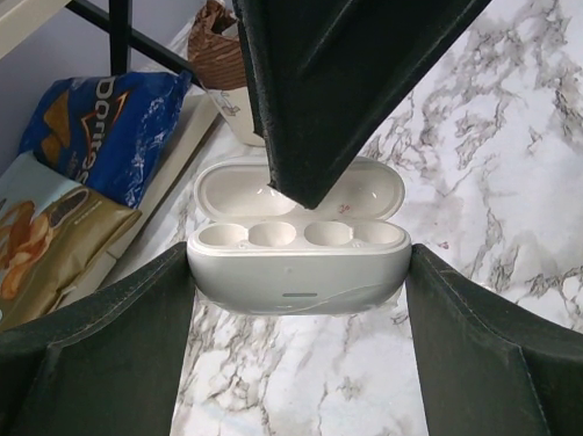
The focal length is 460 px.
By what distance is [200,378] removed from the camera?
0.370m

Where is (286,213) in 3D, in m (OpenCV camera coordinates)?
(-0.001, -0.001, 0.142)

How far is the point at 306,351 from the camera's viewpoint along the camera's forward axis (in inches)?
13.63

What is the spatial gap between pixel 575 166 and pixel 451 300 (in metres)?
0.319

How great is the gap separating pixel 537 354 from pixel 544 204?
0.319 metres

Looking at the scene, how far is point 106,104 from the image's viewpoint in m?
0.546

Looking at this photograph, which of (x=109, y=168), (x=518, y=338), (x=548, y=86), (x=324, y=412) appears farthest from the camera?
(x=109, y=168)

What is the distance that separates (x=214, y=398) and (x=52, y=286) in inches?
7.65

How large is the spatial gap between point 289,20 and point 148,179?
426mm

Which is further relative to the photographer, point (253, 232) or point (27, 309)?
point (27, 309)

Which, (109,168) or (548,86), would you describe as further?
(109,168)

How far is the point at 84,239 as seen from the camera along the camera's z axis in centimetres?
44.9

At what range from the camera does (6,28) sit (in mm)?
377

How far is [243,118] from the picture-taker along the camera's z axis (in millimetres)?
487

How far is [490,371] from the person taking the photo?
0.076 meters

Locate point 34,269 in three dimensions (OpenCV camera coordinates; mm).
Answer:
(-250, 50, 460)

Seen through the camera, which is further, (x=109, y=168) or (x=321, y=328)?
(x=109, y=168)

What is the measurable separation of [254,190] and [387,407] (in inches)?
8.57

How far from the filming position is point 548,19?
0.464 m

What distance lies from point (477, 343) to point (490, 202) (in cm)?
30.6

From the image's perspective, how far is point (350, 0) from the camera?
4.00 inches

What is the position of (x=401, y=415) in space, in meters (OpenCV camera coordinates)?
(0.071, 0.127, 0.291)

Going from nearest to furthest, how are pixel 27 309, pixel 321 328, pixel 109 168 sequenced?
pixel 321 328, pixel 27 309, pixel 109 168
